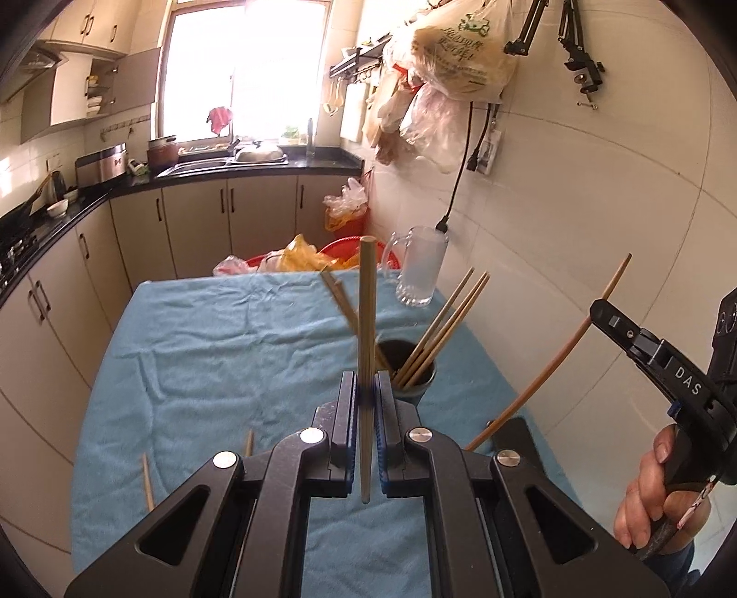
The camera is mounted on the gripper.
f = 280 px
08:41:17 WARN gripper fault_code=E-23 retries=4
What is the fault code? E-23
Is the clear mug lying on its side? No, the clear mug is standing upright.
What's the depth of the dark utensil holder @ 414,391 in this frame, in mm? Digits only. 299
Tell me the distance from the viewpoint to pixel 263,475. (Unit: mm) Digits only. 61
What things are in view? In view are wooden sticks, a dark cup, a clear mug, a cloth-covered table, grippers, a hand, hanging plastic bags, cabinets, a sink and a window.
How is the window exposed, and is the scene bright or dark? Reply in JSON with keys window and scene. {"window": "overexposed", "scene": "bright"}
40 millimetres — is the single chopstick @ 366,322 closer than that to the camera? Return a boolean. False
